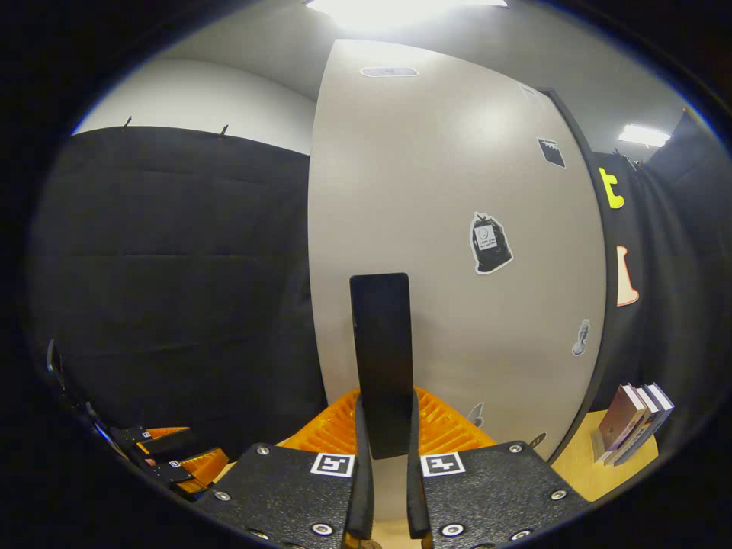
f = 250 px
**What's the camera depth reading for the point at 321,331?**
Around 16.3 centimeters

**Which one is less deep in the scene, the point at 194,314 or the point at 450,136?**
The point at 450,136

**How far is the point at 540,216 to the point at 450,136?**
Around 10.4 centimeters

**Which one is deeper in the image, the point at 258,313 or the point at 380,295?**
The point at 258,313

